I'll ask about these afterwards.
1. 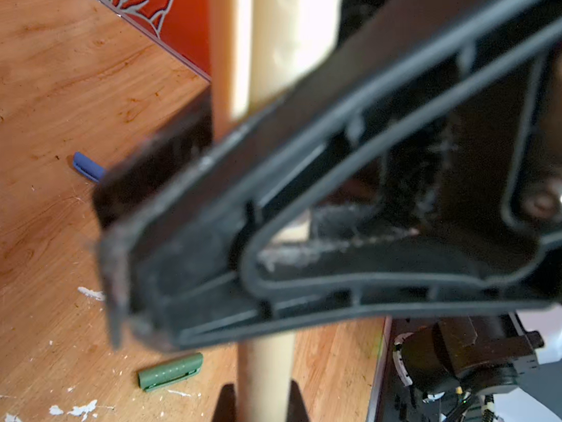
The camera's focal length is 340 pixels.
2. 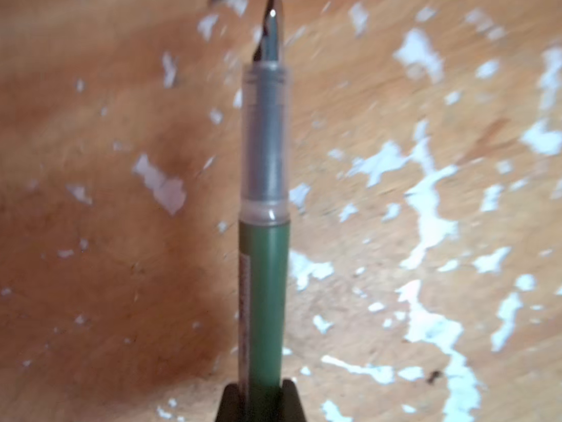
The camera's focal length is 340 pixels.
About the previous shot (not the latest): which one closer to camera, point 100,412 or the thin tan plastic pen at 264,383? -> thin tan plastic pen at 264,383
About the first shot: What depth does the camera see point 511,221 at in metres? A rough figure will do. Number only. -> 0.06
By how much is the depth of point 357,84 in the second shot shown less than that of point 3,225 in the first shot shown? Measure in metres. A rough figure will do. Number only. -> 0.19
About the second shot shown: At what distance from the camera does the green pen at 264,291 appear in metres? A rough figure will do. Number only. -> 0.08
